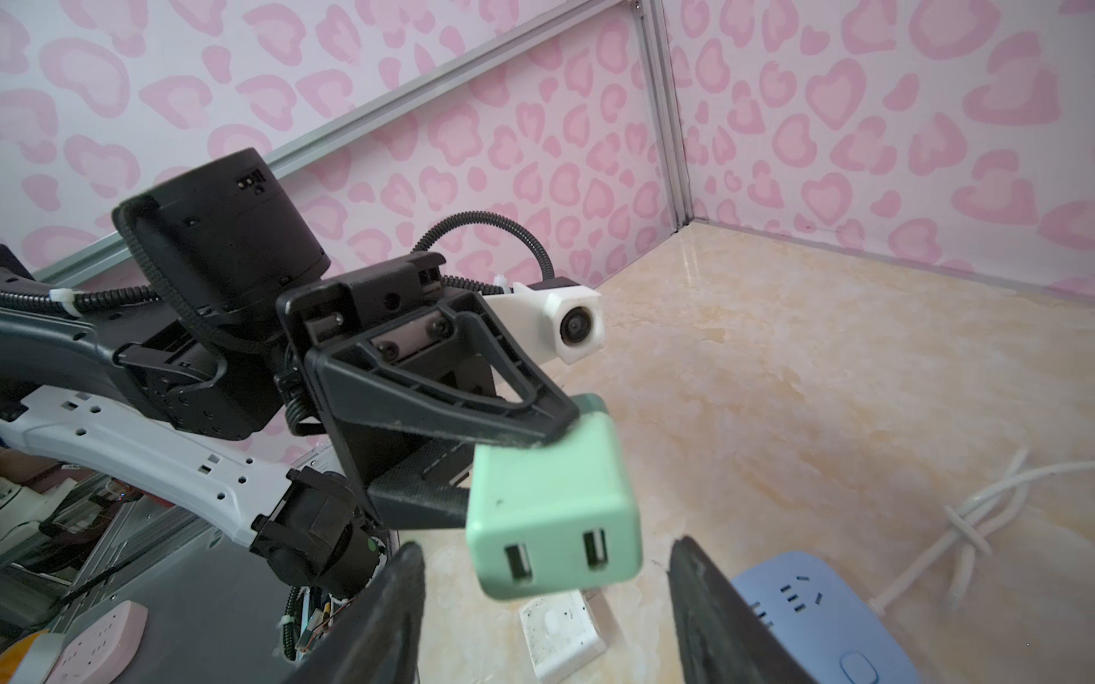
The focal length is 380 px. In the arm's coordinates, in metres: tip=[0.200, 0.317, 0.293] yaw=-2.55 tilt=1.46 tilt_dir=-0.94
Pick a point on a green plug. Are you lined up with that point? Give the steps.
Green plug: pixel (553, 533)
Where the gripper would land if lowered vertically: (539, 562)
Error right in the picture ≈ 0.007 m
Error up in the picture ≈ 0.000 m
Picture right, in the arm's axes = (cos(yaw), sin(yaw)) = (cos(-2.55), sin(-2.55)) = (-0.830, -0.558)
Picture up, in the arm's axes = (-sin(yaw), cos(yaw)) = (0.558, -0.830)
Move = error right · picture right + error up · picture up = 0.007 · (-0.830, -0.558) + 0.000 · (0.558, -0.830) = (-0.006, -0.004) m
Target = tip + move = (0.200, 0.317) + (-0.006, -0.004) = (0.194, 0.313) m
Distance to move = √((-0.006)² + (-0.004)²) = 0.007 m
Lined up (within 0.02 m)? 0.007 < 0.02, so yes
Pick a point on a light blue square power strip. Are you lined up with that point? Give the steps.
Light blue square power strip: pixel (823, 623)
Where the gripper would land if lowered vertically: (539, 562)
Error right in the picture ≈ 0.111 m
Error up in the picture ≈ 0.064 m (measured in the arm's xy plane; from this camera angle, the point appears below the landing spot)
Picture right, in the arm's axes = (cos(yaw), sin(yaw)) = (cos(-2.55), sin(-2.55)) = (-0.830, -0.558)
Picture up, in the arm's axes = (-sin(yaw), cos(yaw)) = (0.558, -0.830)
Move = error right · picture right + error up · picture up = 0.111 · (-0.830, -0.558) + 0.064 · (0.558, -0.830) = (-0.056, -0.115) m
Target = tip + move = (0.200, 0.317) + (-0.056, -0.115) = (0.144, 0.202) m
Distance to move = √((-0.056)² + (-0.115)²) = 0.128 m
Lined up (within 0.02 m)? 0.128 ≥ 0.02, so no
